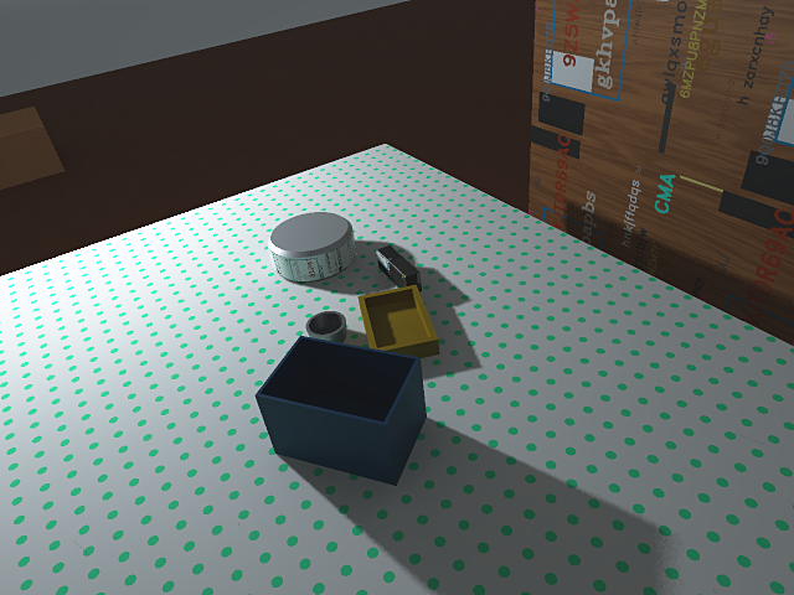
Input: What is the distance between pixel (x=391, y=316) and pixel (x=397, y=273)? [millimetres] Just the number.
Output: 48
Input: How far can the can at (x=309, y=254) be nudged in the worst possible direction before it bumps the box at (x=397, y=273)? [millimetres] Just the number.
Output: 28
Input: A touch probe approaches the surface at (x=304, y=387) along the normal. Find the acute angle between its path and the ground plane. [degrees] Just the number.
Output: 0
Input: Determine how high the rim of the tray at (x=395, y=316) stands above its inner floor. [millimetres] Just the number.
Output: 11
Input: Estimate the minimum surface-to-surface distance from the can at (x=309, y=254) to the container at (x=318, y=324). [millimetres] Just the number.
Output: 67
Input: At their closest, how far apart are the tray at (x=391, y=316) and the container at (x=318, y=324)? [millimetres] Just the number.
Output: 14
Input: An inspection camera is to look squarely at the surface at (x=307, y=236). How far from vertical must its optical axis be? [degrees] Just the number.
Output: 0
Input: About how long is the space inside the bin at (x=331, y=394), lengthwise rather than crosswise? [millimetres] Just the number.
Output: 85
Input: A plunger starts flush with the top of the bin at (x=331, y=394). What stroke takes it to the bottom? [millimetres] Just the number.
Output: 54
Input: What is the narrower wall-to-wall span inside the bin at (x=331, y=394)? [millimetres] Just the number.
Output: 55
